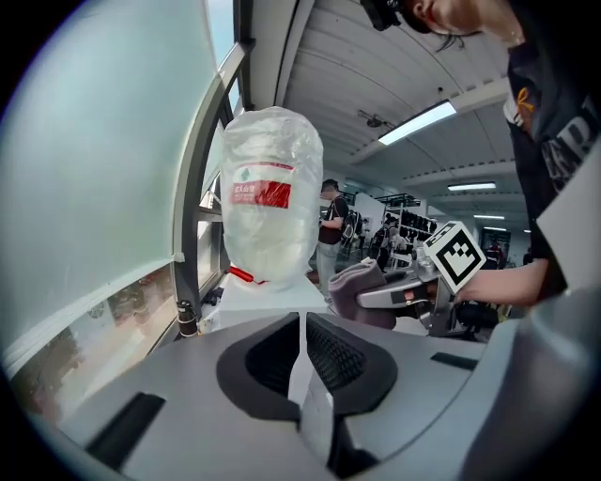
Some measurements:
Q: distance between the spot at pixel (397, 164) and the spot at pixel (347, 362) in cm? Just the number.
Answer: 383.2
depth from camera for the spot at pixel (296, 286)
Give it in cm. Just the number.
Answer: 44.1
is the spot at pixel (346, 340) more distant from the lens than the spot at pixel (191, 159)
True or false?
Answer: False.
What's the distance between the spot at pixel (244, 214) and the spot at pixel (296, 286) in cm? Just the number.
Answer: 26.9
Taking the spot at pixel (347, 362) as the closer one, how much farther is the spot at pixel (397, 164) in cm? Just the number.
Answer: 258.7
